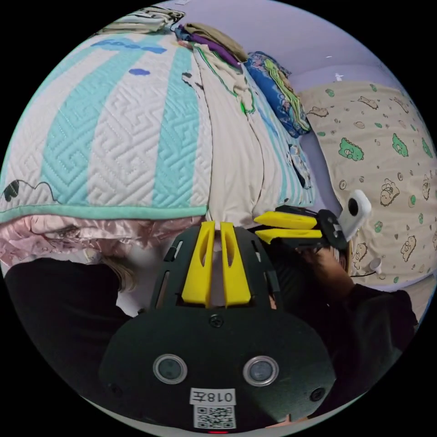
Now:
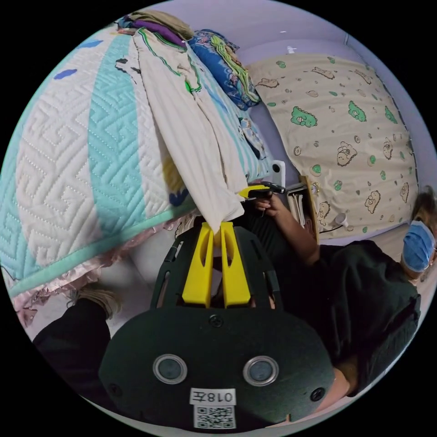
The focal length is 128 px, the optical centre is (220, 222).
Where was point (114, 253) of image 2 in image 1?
[154, 227]
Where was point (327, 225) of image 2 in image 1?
[360, 269]
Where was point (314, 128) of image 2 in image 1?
[361, 162]
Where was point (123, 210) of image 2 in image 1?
[174, 191]
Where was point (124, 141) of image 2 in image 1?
[186, 140]
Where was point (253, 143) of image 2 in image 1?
[300, 170]
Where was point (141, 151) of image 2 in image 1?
[198, 152]
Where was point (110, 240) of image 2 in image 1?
[156, 211]
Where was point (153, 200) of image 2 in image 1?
[198, 193]
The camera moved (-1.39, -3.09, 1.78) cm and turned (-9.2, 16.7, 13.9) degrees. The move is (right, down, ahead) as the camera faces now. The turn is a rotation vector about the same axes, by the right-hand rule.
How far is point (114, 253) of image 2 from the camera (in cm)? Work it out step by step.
Same point in image 1: (154, 227)
Lens distortion: too large to triangulate
Depth ≈ 14.2 cm
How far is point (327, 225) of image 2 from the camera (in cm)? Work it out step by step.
Same point in image 1: (360, 269)
Lens distortion: too large to triangulate
Depth ≈ 95.6 cm
